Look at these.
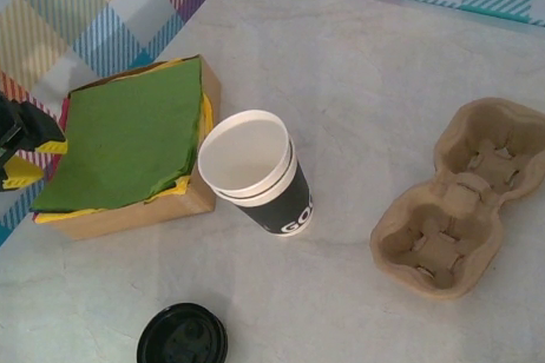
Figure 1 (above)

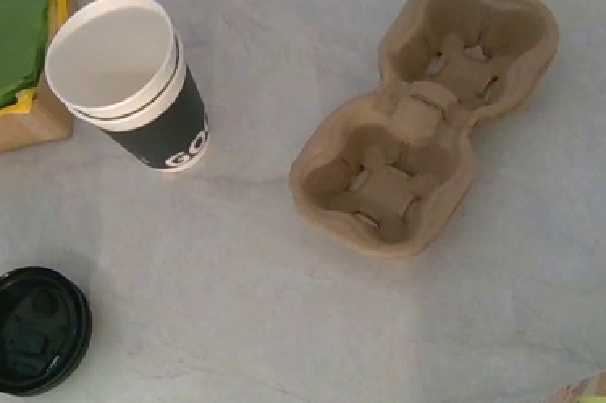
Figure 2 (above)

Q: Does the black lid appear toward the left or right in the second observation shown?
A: Left.
